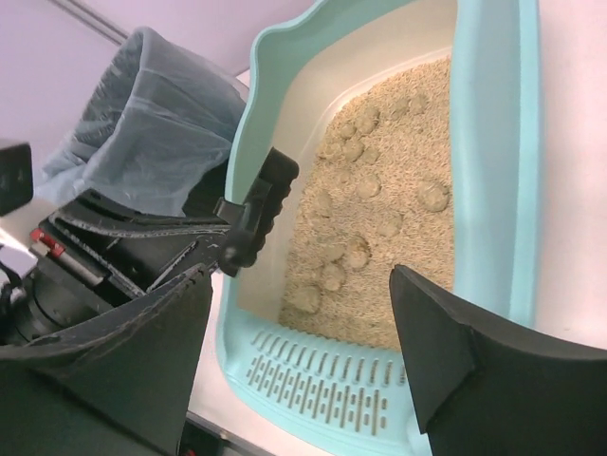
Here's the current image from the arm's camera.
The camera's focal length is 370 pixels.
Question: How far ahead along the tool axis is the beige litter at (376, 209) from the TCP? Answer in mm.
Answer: 211 mm

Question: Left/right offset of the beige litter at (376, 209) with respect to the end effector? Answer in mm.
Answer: 84 mm right

